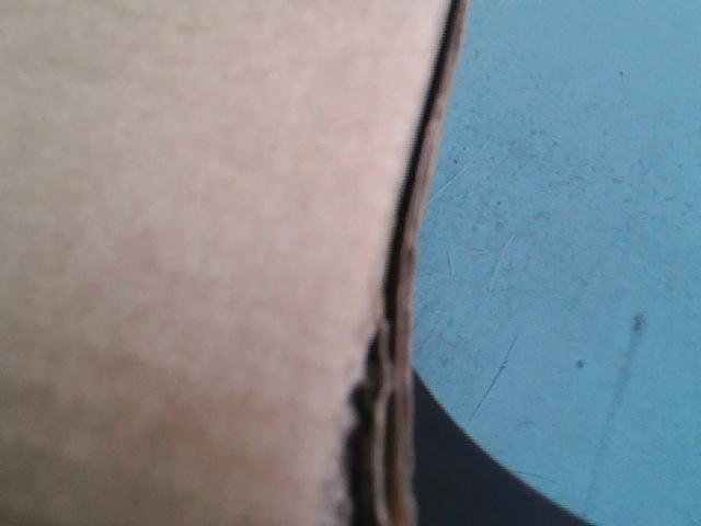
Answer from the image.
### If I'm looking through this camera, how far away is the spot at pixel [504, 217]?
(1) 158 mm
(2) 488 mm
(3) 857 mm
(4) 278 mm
(4) 278 mm

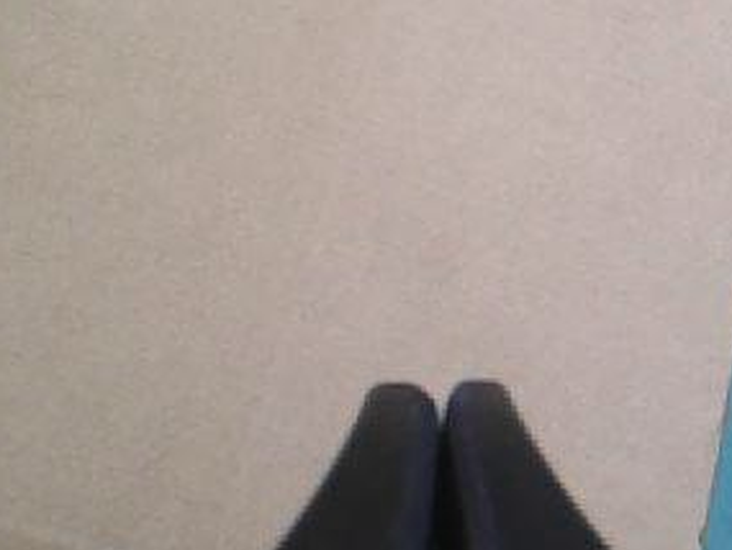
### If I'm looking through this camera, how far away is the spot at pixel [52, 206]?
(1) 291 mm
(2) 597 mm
(1) 291 mm

